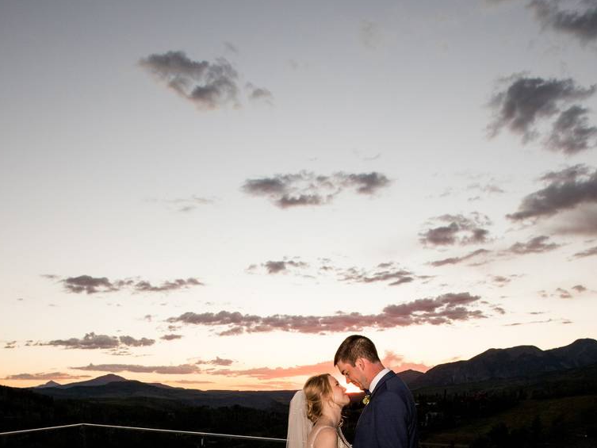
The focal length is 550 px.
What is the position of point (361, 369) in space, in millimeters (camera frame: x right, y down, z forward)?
(270, 620, 2335)

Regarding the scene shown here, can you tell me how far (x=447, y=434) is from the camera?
5653cm

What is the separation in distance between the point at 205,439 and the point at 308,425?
2990 mm

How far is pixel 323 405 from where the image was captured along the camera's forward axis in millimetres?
2816

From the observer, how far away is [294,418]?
3.48 m

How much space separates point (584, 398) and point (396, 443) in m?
68.7

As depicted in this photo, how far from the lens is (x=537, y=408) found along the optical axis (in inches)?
2384

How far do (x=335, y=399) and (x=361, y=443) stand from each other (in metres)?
0.53

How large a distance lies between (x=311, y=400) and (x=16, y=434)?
531cm

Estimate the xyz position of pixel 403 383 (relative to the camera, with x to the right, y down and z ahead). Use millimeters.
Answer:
(438, 665, 2273)

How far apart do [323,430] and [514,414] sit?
6688 centimetres

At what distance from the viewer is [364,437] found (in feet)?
7.50

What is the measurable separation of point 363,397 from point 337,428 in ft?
0.72

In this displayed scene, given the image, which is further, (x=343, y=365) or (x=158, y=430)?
(x=158, y=430)

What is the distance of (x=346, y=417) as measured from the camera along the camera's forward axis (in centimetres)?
338

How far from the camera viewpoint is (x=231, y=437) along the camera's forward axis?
18.6ft

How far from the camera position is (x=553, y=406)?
59.6 meters

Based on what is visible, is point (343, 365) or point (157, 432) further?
point (157, 432)

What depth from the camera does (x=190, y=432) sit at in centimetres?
635

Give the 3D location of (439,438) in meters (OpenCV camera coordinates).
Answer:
(14.33, 21.91, 55.48)
